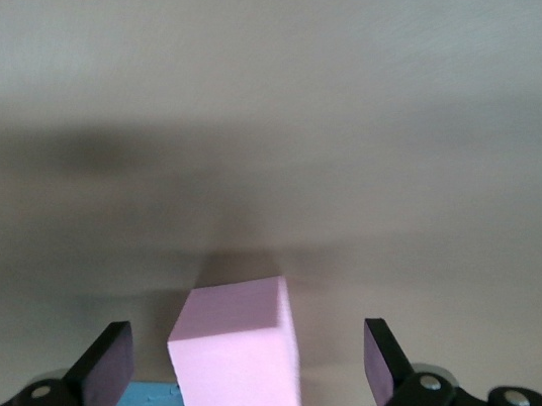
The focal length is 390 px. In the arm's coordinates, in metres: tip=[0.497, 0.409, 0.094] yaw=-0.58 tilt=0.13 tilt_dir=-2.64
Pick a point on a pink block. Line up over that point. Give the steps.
Pink block: pixel (233, 339)
Going straight down, the gripper lands at: (264, 245)
Offset right in the picture ~ -0.011 m
Offset up in the picture ~ -0.023 m
Picture right, in the arm's axes = (cos(yaw), sin(yaw)) = (cos(-0.58), sin(-0.58)) = (0.836, -0.548)
Picture up, in the arm's axes = (-sin(yaw), cos(yaw)) = (0.548, 0.836)
Move = offset right * picture right + offset up * picture up = -0.011 * (0.836, -0.548) + (-0.023) * (0.548, 0.836) = (-0.022, -0.013) m
New position = tip + move = (0.497, 0.409) + (-0.022, -0.013) = (0.475, 0.396) m
Length of the move = sqrt((-0.022)**2 + (-0.013)**2) = 0.026 m
Lined up before the move (within 0.02 m)? 0.026 >= 0.02, so no
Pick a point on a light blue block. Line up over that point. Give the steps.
Light blue block: pixel (147, 404)
Going straight down, the gripper lands at: (264, 245)
Offset right in the picture ~ -0.084 m
Offset up in the picture ~ -0.117 m
Picture right, in the arm's axes = (cos(yaw), sin(yaw)) = (cos(-0.58), sin(-0.58)) = (0.836, -0.548)
Picture up, in the arm's axes = (-sin(yaw), cos(yaw)) = (0.548, 0.836)
Move = offset right * picture right + offset up * picture up = -0.084 * (0.836, -0.548) + (-0.117) * (0.548, 0.836) = (-0.134, -0.052) m
New position = tip + move = (0.497, 0.409) + (-0.134, -0.052) = (0.363, 0.357) m
Length of the move = sqrt((-0.134)**2 + (-0.052)**2) = 0.144 m
Lined up before the move (within 0.02 m)? 0.144 >= 0.02, so no
